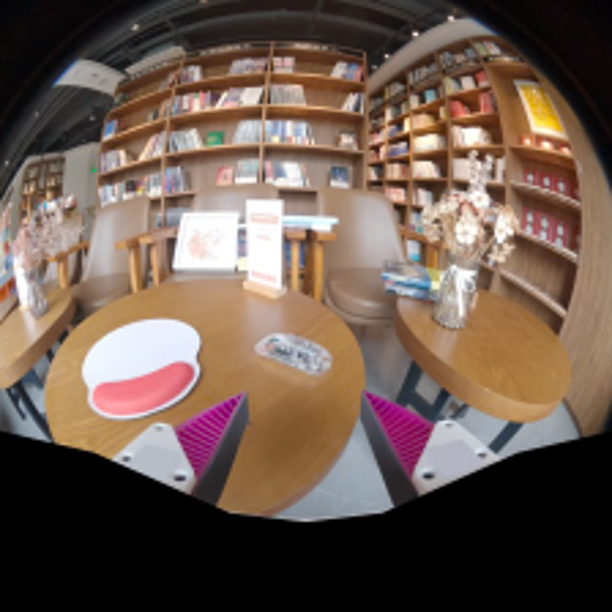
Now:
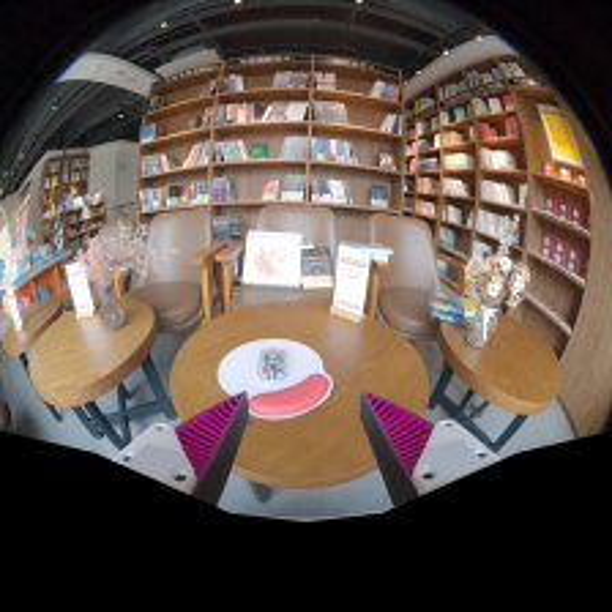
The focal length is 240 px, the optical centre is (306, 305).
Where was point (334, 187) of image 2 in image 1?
[290, 170]
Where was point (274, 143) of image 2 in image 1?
[229, 129]
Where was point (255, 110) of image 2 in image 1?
[211, 98]
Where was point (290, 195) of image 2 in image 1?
[244, 180]
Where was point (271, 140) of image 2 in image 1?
[226, 127]
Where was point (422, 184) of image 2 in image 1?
[391, 170]
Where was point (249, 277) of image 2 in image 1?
[182, 262]
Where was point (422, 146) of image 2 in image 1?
[391, 132]
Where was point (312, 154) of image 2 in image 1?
[266, 137]
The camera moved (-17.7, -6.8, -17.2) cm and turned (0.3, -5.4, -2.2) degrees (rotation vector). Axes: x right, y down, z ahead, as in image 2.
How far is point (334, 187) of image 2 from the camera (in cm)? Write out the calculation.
Match in image 1: (290, 170)
Lens distortion: too large to triangulate
Estimated depth ≈ 194.7 cm
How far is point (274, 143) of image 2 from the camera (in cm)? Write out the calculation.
Match in image 1: (229, 129)
Lens distortion: too large to triangulate
Estimated depth ≈ 194.7 cm
